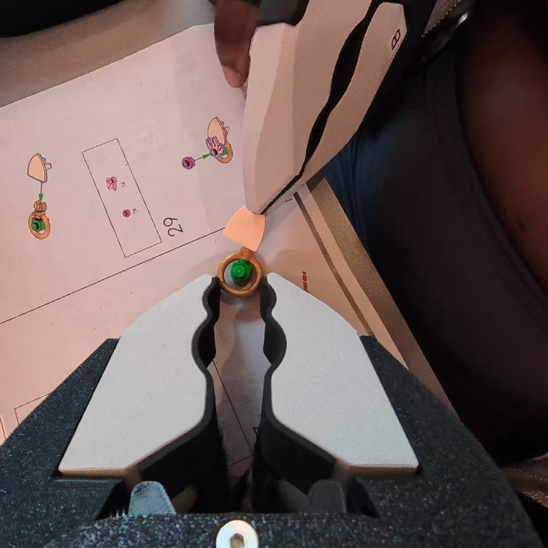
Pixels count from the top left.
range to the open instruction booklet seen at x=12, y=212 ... 14.3 centimetres
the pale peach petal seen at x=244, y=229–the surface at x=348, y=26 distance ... 7.2 centimetres
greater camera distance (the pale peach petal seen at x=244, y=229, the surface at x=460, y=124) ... the surface at x=460, y=124
